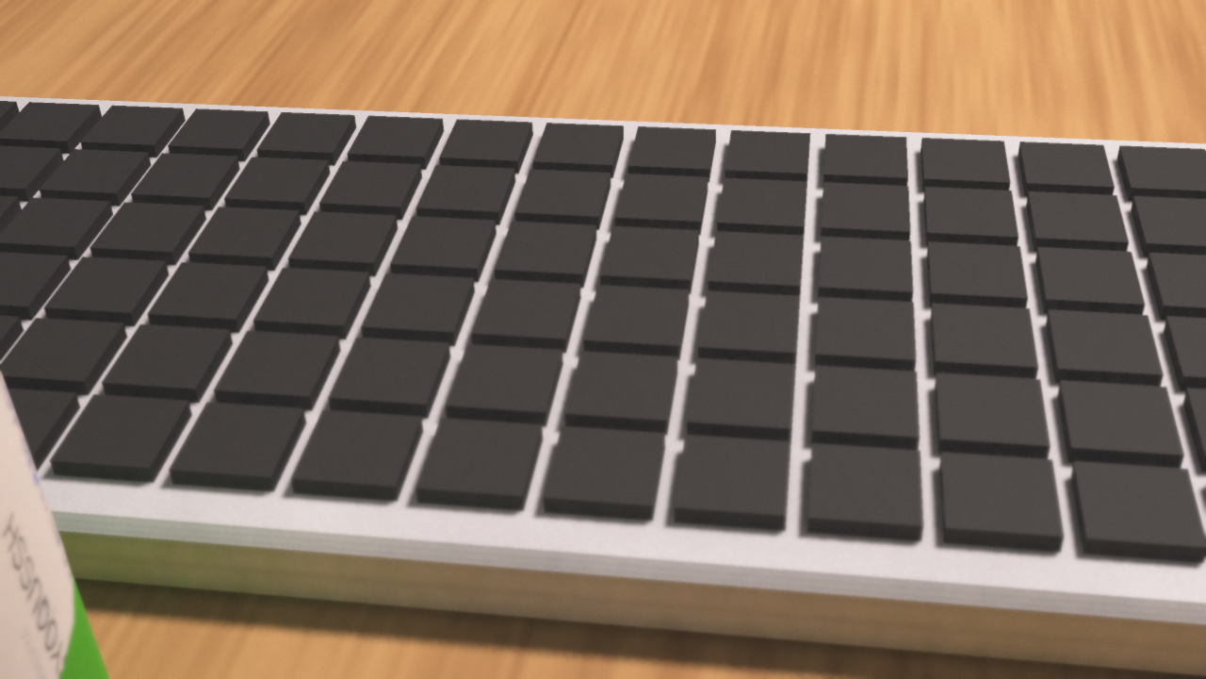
- Along the viewing direction, how far away is the spot at (649, 189) in cm?
- 27.8 centimeters, roughly.
- How much distance separates the camera from the spot at (318, 621) in cm?
- It's 21.6 centimeters away.
- How far back from the lens is the spot at (513, 389) in cm?
- Looks like 23.0 centimeters.
- Depth of the spot at (556, 385) from the viewer in cm?
- Close to 23.4 centimeters.
- Depth of the spot at (647, 591) from the viewer in cm?
- Its depth is about 20.5 centimeters.
